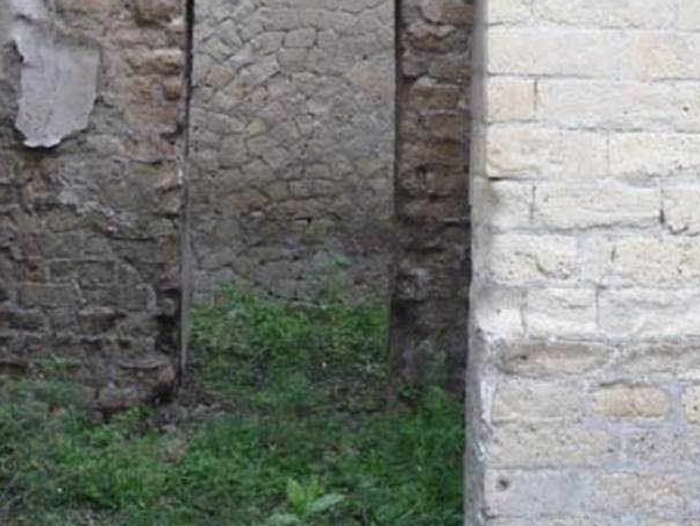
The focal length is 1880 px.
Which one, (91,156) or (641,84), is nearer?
(641,84)

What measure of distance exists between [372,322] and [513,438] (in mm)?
6683

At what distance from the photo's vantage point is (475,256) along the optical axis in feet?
17.8

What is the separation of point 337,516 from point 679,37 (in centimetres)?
273

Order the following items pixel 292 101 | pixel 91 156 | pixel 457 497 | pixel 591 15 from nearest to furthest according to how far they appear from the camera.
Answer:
pixel 591 15, pixel 457 497, pixel 91 156, pixel 292 101

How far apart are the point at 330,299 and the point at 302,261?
0.37 metres

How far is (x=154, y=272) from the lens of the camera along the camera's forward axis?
29.0ft

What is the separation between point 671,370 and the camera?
5.21 meters

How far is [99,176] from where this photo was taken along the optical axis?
346 inches

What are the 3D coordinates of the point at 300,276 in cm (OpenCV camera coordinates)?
(-33, 9, 1267)

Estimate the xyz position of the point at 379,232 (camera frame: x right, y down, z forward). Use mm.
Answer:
(199, -207, 12612)

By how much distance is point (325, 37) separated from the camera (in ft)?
40.5

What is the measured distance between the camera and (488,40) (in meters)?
5.14

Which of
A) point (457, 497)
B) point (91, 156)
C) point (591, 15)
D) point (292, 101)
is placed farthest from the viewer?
point (292, 101)

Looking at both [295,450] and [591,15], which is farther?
[295,450]

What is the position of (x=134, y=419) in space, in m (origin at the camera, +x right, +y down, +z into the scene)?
(-0.99, 0.72, 8.60)

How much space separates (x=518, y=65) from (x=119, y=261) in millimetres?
4045

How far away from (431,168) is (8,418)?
2388 millimetres

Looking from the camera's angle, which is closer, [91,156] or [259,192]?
[91,156]

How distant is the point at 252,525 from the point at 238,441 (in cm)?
150

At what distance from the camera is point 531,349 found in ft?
17.1

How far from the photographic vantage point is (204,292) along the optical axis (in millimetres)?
12617

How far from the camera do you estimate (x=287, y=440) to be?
8.31 meters
